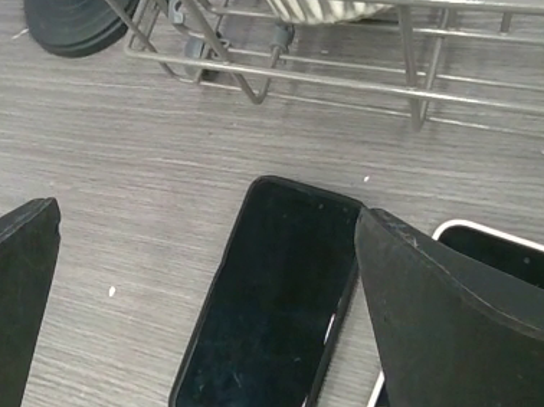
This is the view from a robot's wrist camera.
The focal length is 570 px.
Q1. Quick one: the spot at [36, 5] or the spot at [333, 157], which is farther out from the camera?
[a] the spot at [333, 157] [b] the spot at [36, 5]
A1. b

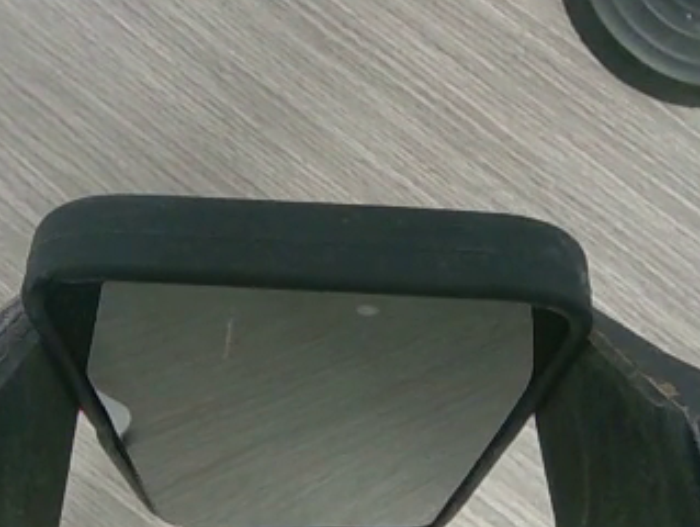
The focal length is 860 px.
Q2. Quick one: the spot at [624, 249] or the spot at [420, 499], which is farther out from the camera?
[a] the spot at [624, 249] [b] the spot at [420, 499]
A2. a

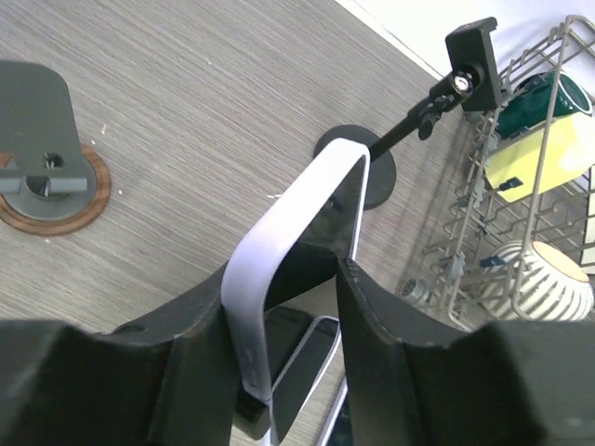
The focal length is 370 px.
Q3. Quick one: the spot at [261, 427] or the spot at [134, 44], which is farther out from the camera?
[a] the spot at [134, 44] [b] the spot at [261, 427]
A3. a

